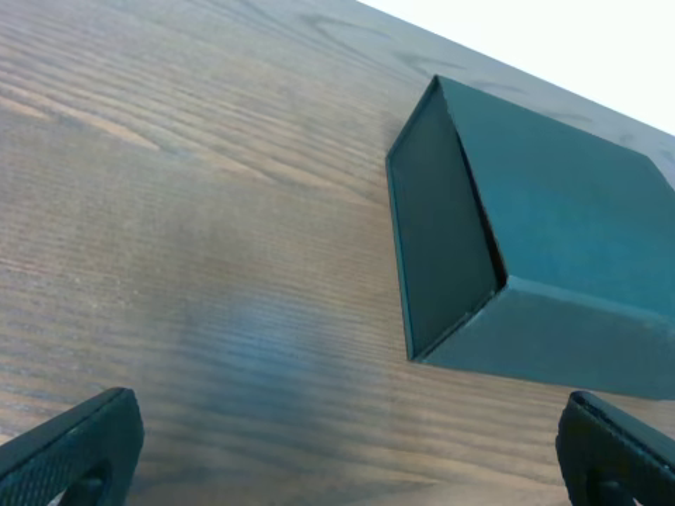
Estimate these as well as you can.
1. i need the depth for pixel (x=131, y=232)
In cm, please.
24.5cm
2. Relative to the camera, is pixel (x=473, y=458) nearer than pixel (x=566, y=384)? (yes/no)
yes
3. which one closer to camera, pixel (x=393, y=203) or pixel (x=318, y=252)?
pixel (x=318, y=252)
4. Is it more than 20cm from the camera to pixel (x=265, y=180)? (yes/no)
yes
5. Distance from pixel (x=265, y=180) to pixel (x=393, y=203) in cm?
9.3cm
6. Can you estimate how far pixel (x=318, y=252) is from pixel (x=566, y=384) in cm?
18.0cm
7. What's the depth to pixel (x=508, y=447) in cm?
25.1cm
